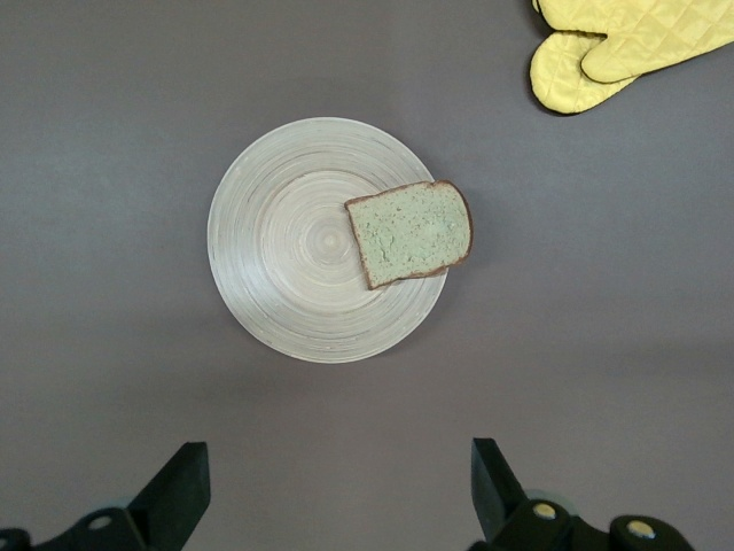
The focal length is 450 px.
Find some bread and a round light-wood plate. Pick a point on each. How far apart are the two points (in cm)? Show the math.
Bread: pixel (411, 232), depth ≈ 53.3 cm
Round light-wood plate: pixel (287, 247), depth ≈ 58.1 cm
Gap in the image plane ≈ 15.8 cm
Depth gap = 58.1 - 53.3 = 4.8 cm
Total distance = sqrt(gap in the image plane^2 + depth gap^2) = sqrt(15.8^2 + 4.8^2) = 16.5 cm
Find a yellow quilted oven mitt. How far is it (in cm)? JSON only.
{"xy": [625, 46], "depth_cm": 51.7}
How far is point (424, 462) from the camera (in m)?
0.616
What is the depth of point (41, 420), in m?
0.627
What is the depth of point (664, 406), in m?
0.594
